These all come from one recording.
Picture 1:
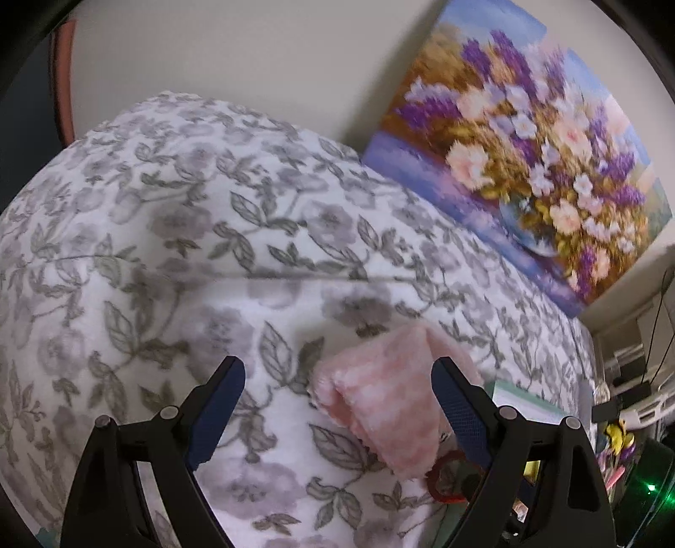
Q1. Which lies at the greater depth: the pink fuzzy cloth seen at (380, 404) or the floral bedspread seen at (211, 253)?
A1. the floral bedspread

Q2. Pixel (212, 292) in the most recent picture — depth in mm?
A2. 203mm

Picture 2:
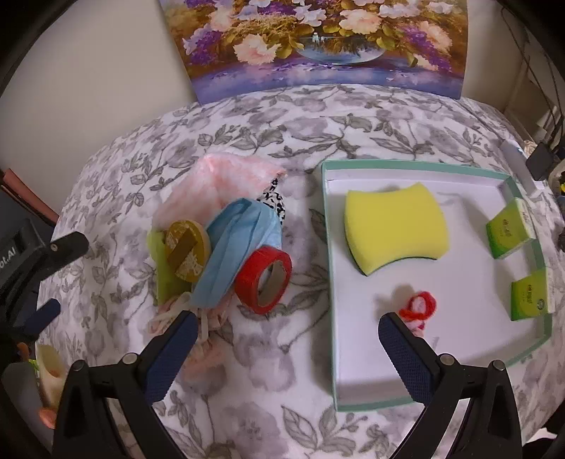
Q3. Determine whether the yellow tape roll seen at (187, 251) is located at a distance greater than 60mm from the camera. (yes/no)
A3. yes

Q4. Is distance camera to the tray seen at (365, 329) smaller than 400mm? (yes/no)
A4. yes

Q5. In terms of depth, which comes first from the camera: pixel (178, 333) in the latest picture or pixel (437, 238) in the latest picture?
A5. pixel (178, 333) in the latest picture

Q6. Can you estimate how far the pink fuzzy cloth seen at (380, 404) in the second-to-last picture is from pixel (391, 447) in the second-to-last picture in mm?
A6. 33mm

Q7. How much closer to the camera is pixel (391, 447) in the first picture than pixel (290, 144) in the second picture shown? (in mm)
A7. 123mm

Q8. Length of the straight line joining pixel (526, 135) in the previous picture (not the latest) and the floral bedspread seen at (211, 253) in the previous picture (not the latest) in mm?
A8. 445mm

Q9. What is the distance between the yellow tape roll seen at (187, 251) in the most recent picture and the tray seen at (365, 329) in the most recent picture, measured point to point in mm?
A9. 159mm

